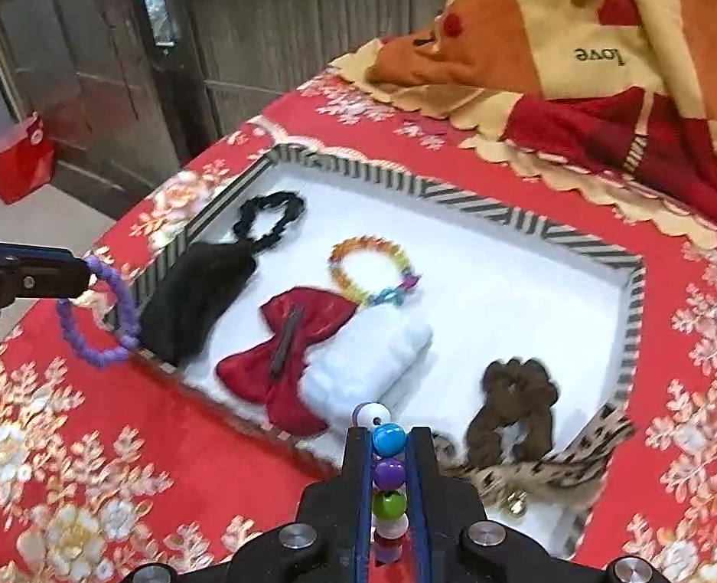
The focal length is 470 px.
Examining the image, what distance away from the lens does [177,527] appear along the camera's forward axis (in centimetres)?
24.0

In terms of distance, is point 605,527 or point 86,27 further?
point 86,27

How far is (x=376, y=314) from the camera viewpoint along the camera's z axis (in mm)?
284

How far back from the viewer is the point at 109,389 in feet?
0.997

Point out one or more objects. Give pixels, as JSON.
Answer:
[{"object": "purple bead bracelet", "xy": [102, 312]}]

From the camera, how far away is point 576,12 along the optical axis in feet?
1.438

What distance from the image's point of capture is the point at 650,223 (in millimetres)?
384

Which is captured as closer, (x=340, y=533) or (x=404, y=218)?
(x=340, y=533)

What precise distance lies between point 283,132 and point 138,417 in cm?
34.0

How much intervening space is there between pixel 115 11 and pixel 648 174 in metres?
1.245

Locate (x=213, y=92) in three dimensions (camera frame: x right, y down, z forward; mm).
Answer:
(-397, -544, 1164)

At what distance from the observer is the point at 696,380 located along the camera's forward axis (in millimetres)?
278

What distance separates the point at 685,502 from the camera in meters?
0.224

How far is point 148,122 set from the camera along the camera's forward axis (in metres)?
1.255

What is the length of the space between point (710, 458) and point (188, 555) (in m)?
0.340

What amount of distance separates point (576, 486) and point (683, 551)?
0.100 m

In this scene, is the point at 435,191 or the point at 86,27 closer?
the point at 435,191

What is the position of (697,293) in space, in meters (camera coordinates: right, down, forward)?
(0.288, -0.003, 0.328)
